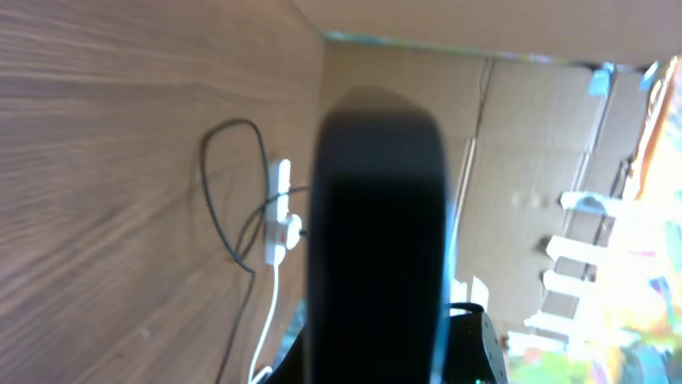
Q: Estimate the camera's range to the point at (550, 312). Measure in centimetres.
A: The depth is 105.2 centimetres.
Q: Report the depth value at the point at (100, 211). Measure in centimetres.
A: 25.6 centimetres from the camera.
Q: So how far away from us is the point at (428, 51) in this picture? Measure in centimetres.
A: Somewhere near 91.2 centimetres.
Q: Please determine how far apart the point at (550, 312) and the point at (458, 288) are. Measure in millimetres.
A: I'd say 287 millimetres.
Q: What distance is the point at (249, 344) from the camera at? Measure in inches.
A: It's roughly 25.7 inches from the lens.
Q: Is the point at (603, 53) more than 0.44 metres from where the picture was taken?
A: yes
